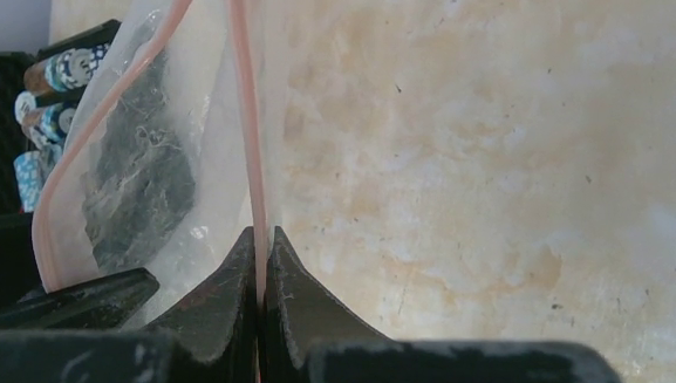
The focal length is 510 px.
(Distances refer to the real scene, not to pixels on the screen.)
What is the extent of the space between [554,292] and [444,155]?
8.7 centimetres

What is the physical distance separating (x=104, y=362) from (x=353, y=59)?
0.310 meters

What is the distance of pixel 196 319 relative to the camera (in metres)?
0.080

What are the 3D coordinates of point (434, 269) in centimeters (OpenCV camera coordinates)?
(5.2, 4.3, 29.1)

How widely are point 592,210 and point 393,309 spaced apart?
0.122 metres

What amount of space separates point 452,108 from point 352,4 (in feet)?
0.331

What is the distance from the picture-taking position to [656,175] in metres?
0.226

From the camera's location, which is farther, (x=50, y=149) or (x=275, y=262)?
(x=50, y=149)

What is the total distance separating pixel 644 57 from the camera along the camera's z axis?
0.747 ft

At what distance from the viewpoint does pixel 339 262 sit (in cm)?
33.3

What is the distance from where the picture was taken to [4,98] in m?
0.558

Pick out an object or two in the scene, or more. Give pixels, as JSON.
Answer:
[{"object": "zipper", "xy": [245, 60]}]

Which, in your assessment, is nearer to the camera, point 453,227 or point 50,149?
point 453,227

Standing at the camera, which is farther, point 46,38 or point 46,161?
point 46,38

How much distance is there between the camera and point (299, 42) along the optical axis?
1.160 ft

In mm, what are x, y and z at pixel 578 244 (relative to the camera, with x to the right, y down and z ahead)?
(108, 24, 246)

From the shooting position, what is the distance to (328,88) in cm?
33.7

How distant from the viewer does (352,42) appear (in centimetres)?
32.4
